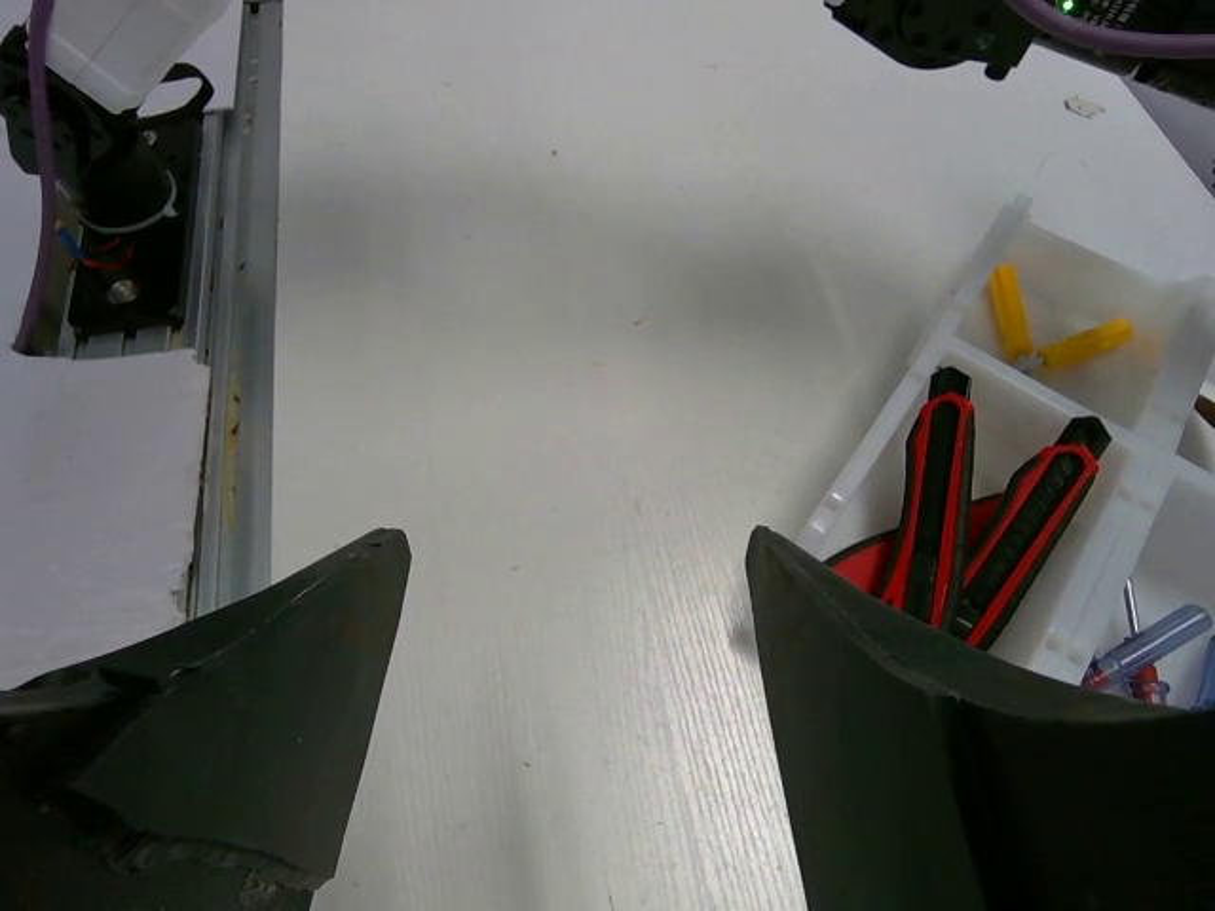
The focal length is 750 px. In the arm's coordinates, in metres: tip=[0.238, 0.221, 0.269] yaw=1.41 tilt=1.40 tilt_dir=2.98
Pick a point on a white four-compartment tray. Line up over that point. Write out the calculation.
White four-compartment tray: at (1145, 520)
Where the gripper would land: (572, 751)
Gap right in the picture ≈ 0.265 m
Gap up in the picture ≈ 0.092 m
Picture right, in the arm's axes = (cos(yaw), sin(yaw)) = (cos(1.41), sin(1.41)) = (0.160, 0.987)
Picture up, in the arm's axes = (-sin(yaw), cos(yaw)) = (-0.987, 0.160)
Move = gap right × picture right + gap up × picture up = 0.265 × (0.160, 0.987) + 0.092 × (-0.987, 0.160) = (-0.048, 0.276) m
Target = tip + move = (0.238, 0.221) + (-0.048, 0.276) = (0.190, 0.497) m
Length of the move = √((-0.048)² + 0.276²) = 0.280 m
Already lined up (within 0.02 m)? 0.280 ≥ 0.02, so no
